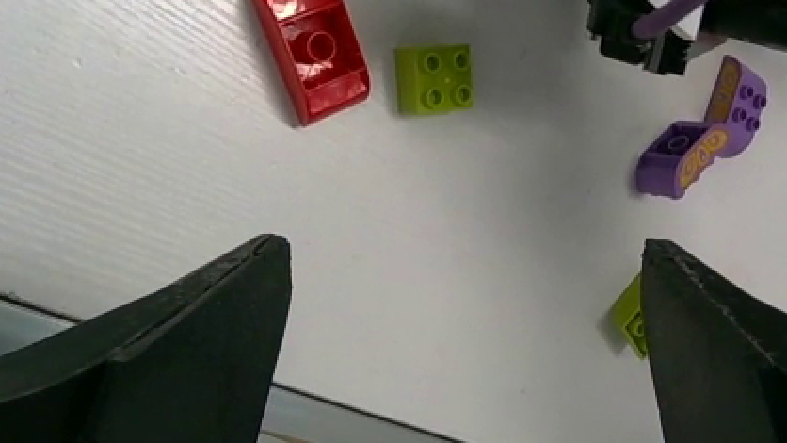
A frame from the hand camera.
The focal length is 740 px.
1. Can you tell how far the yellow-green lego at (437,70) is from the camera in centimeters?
34.9 cm
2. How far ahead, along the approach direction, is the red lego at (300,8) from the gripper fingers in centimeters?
16.7 cm
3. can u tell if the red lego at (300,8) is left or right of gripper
Left
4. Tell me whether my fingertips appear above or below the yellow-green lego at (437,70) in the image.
Below
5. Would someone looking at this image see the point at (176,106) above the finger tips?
Yes
